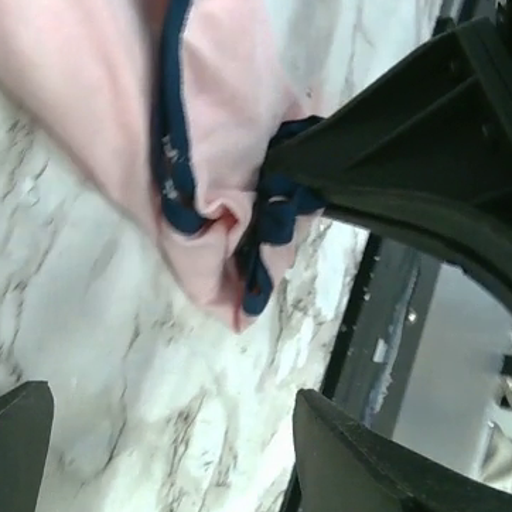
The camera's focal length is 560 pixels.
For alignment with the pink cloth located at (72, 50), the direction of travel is left.
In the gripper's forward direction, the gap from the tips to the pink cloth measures 6.3cm.
